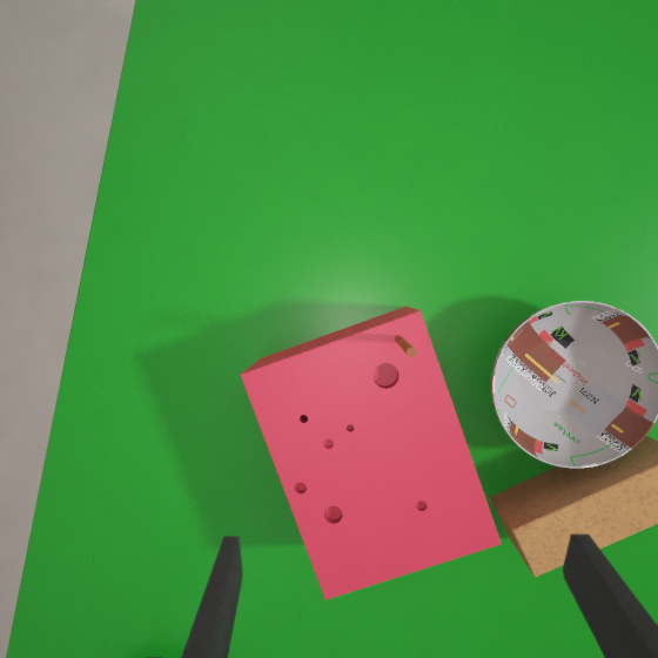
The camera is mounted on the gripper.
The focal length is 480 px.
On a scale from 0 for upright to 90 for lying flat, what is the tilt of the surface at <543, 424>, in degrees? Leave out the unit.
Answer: 53
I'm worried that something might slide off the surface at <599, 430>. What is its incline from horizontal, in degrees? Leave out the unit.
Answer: 47
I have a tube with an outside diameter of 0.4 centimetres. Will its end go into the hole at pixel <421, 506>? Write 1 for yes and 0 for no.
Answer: 1
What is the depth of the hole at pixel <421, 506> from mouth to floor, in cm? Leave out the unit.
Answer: 0.3
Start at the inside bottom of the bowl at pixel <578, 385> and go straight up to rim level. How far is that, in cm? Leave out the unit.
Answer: 3.6
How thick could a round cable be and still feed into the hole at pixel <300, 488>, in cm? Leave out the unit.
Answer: 0.7
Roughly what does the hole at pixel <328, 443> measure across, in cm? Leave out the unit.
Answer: 0.6
